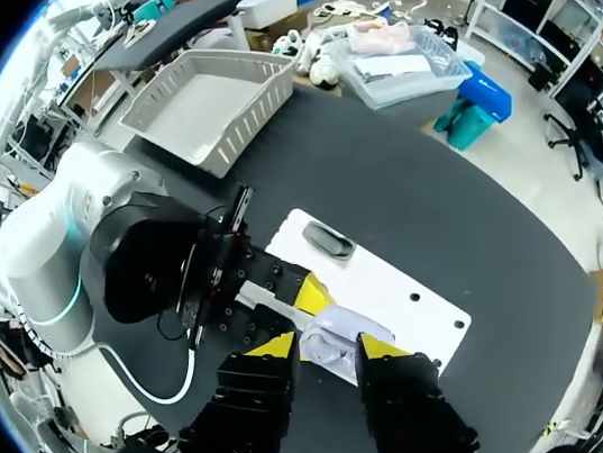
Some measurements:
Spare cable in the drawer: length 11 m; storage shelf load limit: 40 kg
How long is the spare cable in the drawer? The spare cable in the drawer is 11 m long.
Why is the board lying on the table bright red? It isn't red; it's white.
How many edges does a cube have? A cube has 12 edges.
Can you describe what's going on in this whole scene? A white robot arm with a black gripper is reaching over a dark table, where a white board with holes lies under a second gripper with yellow-tipped jaws. A pale, smooth object is between the jaws near the board. Behind them are a grey basket, a clear plastic bin and a cluttered room with a pale floor.
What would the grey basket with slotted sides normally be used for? Holding or storing items
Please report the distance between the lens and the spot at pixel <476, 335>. Depth: 0.24 metres.
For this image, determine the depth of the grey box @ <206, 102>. I'd say 0.44 metres.
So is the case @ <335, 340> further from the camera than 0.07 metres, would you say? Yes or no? Yes
